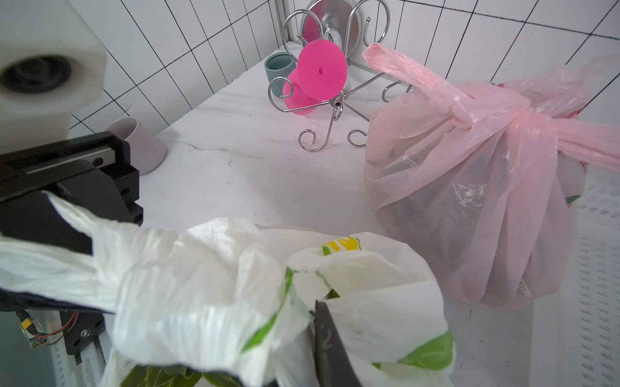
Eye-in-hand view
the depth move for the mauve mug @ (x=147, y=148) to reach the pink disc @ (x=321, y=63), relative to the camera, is closer
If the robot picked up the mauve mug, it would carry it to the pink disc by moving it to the right in the frame.
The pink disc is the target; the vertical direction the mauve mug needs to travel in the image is up.
